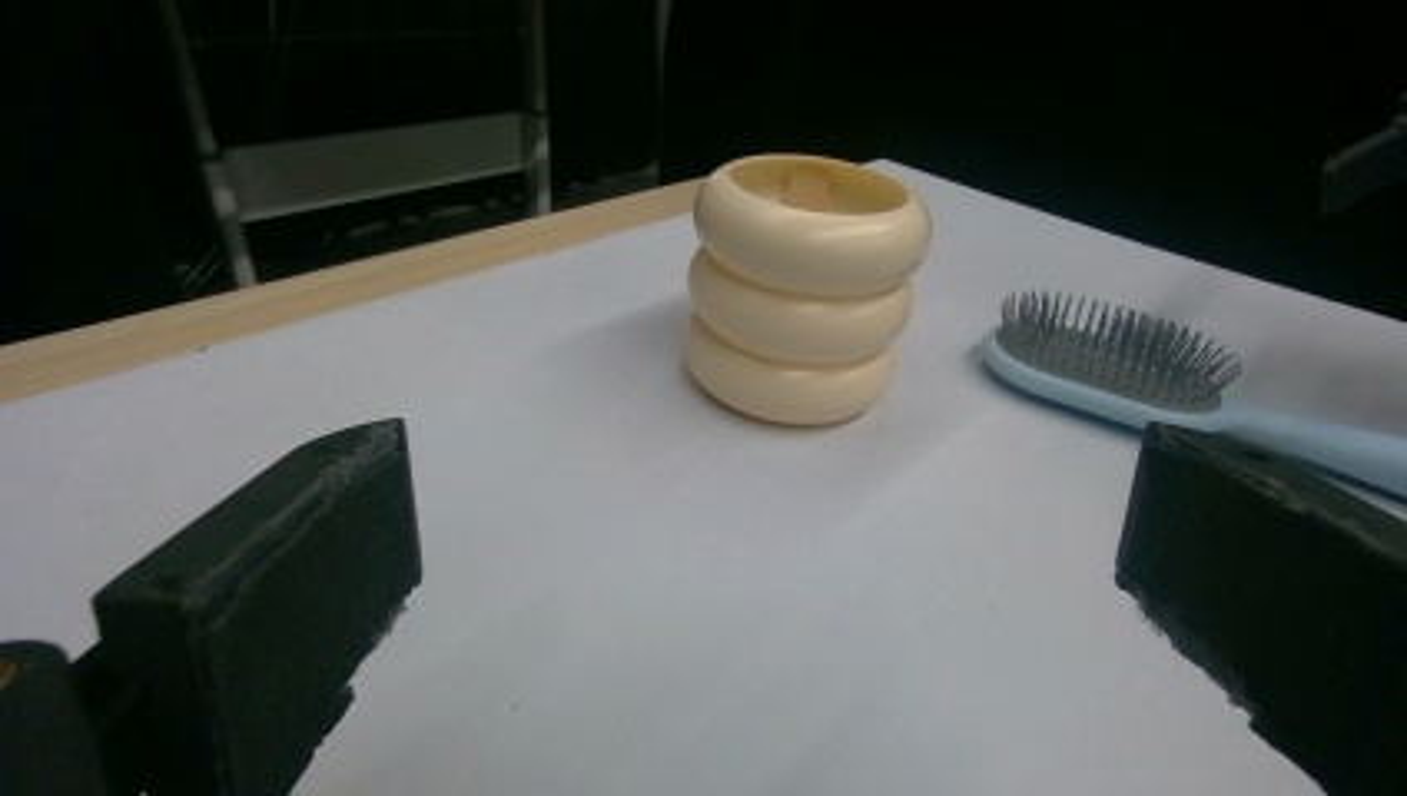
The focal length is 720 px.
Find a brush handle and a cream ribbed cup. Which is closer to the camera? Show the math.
Brush handle: at (1355, 452), depth ≈ 32.6 cm
Cream ribbed cup: at (814, 227), depth ≈ 27.8 cm
Compare the depths: 27.8 < 32.6
Answer: cream ribbed cup
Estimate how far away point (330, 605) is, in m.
0.069
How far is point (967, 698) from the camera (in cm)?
22.3
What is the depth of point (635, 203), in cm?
60.6
